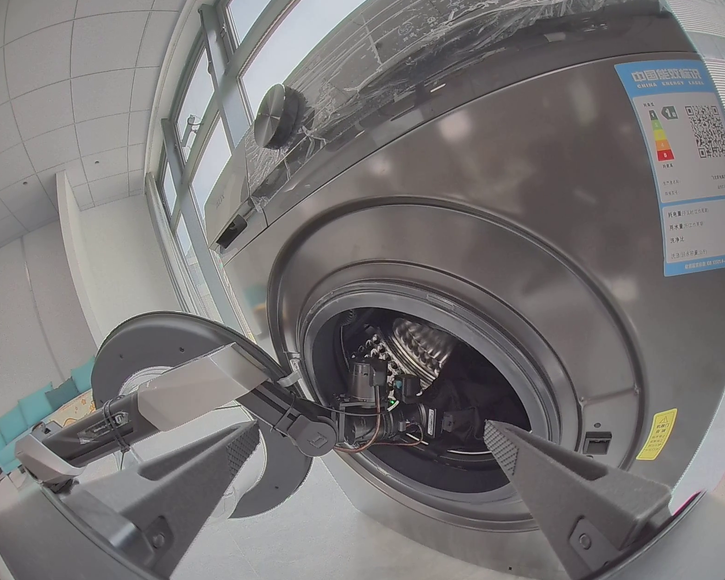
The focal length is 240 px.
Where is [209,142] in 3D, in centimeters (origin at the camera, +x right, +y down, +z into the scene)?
(-126.6, -124.3, 163.2)

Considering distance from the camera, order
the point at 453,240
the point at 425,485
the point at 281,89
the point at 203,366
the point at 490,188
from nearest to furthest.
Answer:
the point at 490,188, the point at 453,240, the point at 281,89, the point at 203,366, the point at 425,485

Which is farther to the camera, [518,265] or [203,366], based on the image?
[203,366]

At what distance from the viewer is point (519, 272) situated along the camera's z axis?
127 millimetres

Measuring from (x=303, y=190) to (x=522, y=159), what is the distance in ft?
0.549

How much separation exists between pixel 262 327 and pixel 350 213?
0.276m

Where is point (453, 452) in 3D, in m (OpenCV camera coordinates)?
(0.141, 0.251, 0.313)

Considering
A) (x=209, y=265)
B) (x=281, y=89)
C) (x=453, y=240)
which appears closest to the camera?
(x=453, y=240)

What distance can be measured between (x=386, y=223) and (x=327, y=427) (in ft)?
0.804

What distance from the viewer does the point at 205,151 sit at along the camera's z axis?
1.724 meters

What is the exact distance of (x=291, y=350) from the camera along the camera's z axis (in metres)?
0.353

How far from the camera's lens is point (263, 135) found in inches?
7.41

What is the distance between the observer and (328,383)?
1.134ft

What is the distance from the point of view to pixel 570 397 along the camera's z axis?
12.8 cm

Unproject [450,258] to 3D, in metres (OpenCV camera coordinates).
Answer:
(0.058, -0.021, 0.153)

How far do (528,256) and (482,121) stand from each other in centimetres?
7.9

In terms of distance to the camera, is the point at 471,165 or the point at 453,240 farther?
the point at 453,240

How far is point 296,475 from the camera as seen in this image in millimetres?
356

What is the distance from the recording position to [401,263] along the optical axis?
0.179 meters

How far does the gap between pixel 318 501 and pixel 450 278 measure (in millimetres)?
808

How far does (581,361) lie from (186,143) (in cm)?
295.2

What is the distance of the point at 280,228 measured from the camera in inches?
9.62

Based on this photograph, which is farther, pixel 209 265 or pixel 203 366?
pixel 209 265
